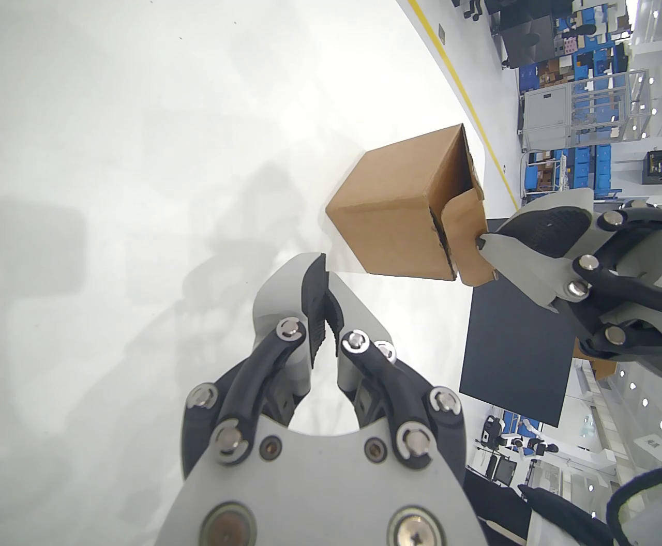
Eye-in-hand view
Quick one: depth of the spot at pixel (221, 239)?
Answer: Approximately 13.5cm
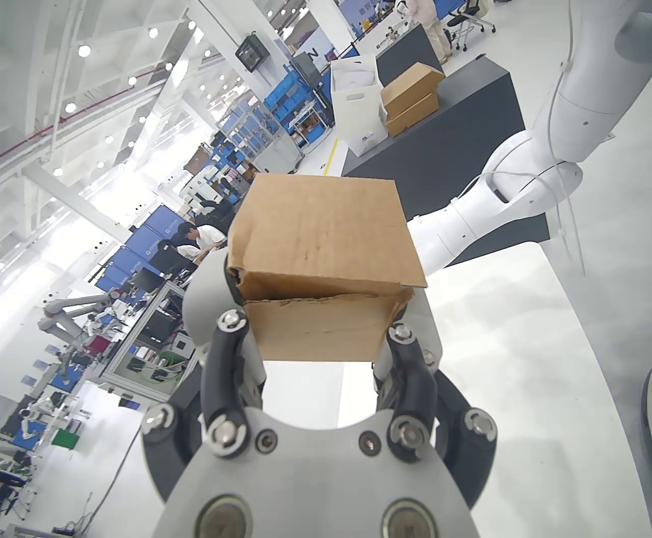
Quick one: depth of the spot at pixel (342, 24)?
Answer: Approximately 573.4cm
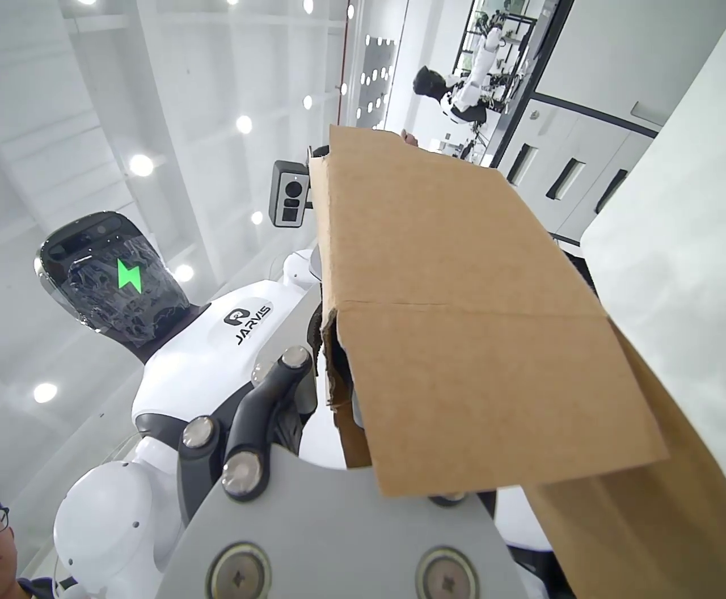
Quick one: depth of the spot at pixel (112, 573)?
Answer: Approximately 23.9cm
